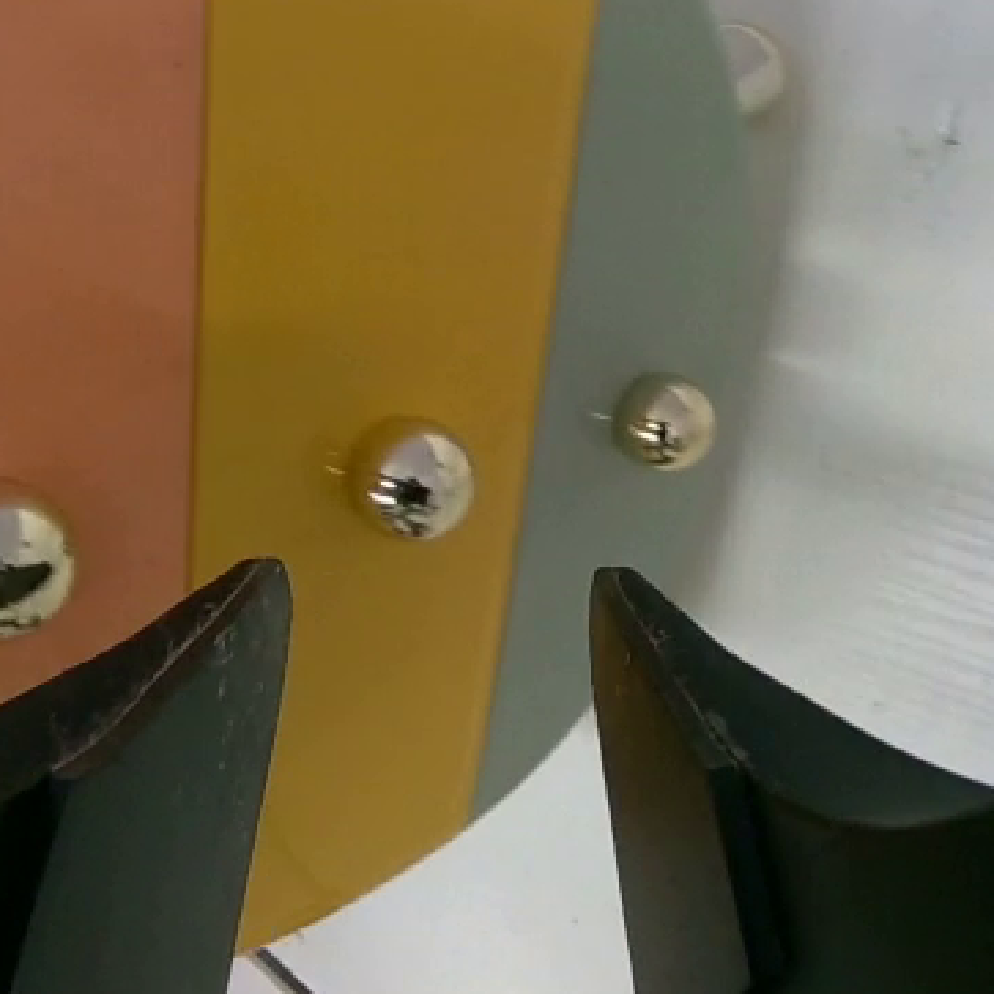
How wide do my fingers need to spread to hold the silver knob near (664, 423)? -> 2.4 cm
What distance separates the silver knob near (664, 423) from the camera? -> 24.2 cm
